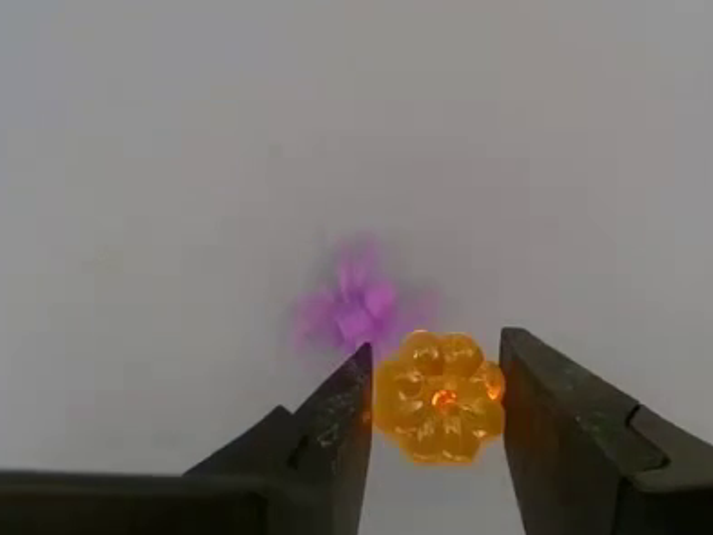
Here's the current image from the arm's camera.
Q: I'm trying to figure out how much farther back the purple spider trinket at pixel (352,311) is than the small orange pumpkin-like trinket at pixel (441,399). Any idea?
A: approx. 4 cm
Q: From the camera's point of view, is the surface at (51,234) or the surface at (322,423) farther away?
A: the surface at (51,234)
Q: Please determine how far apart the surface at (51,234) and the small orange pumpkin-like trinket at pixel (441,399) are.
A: approx. 9 cm
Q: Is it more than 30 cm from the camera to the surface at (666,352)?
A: nope
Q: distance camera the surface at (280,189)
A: approx. 14 cm
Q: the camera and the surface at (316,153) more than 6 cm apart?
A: yep
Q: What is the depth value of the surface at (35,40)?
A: approx. 13 cm
